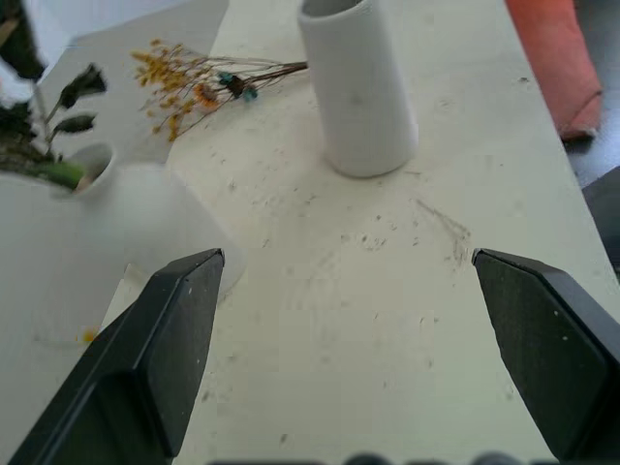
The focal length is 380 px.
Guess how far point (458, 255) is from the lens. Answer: approx. 0.273 m
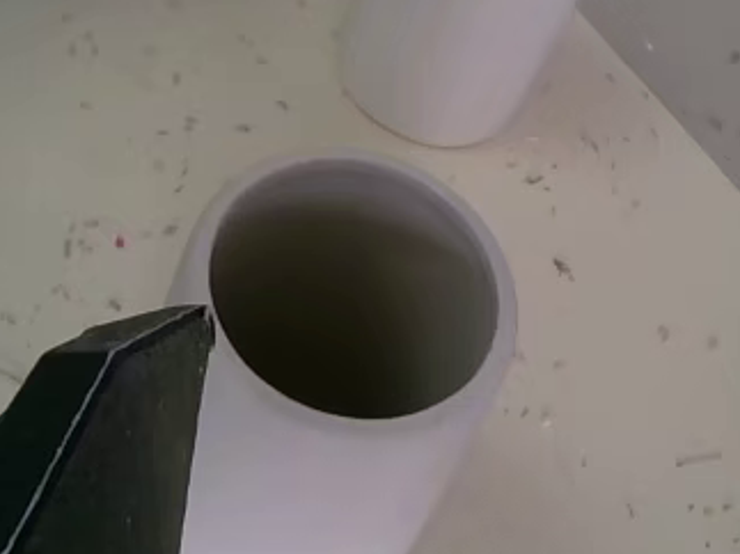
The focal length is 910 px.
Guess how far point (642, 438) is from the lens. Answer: approx. 0.314 m
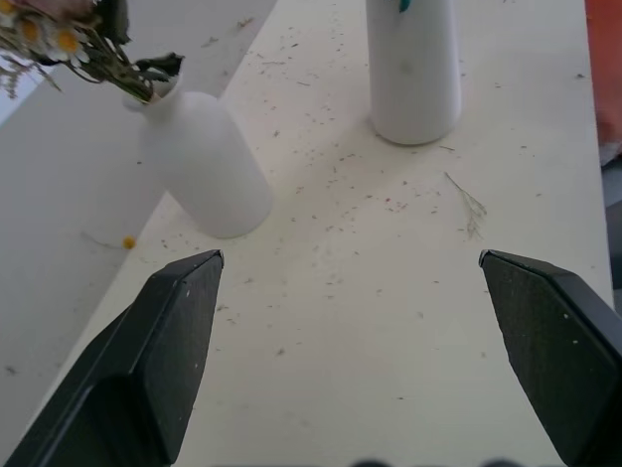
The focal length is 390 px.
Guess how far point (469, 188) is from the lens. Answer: approx. 0.317 m
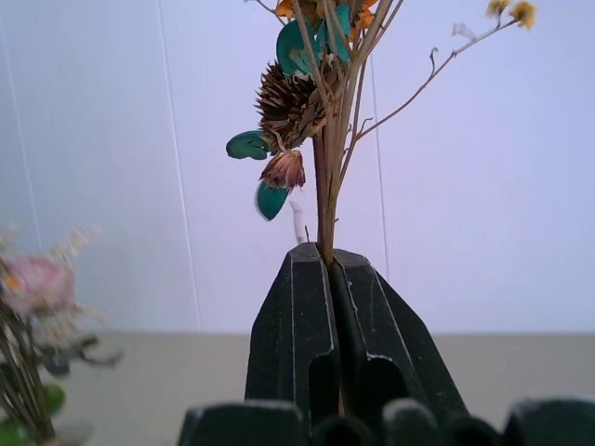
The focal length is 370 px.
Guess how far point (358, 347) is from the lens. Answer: approx. 0.063 m
